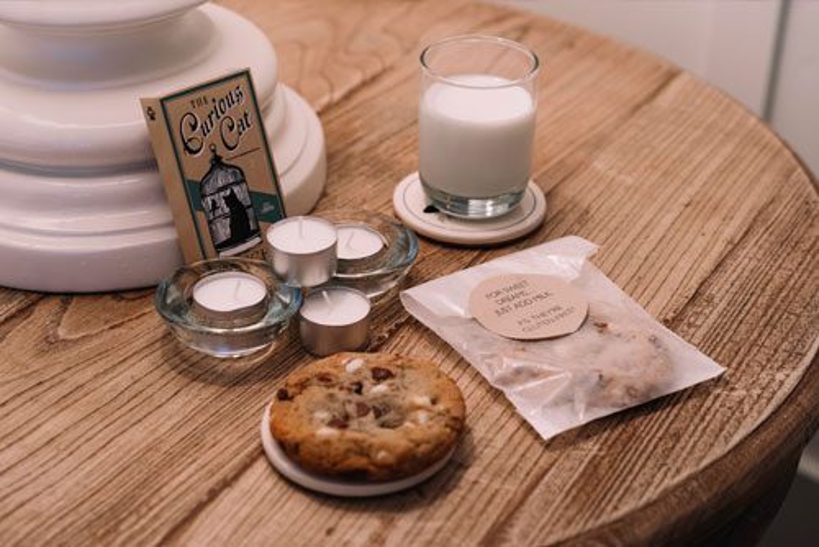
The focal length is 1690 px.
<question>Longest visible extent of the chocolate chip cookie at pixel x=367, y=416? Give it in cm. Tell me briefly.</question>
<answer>9.5 cm end to end.</answer>
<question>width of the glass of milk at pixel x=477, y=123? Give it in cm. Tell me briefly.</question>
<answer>Around 6.7 cm across.</answer>
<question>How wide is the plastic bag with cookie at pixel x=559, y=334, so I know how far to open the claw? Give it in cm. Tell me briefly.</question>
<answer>It measures about 10.0 cm.</answer>
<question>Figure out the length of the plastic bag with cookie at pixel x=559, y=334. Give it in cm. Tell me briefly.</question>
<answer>16.8 cm or so.</answer>
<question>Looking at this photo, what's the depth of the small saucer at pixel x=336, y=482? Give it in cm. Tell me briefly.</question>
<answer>That's 81.3 cm.</answer>
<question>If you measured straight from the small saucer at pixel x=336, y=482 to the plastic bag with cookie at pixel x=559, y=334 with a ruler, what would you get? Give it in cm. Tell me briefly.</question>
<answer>Just about 15.9 cm.</answer>
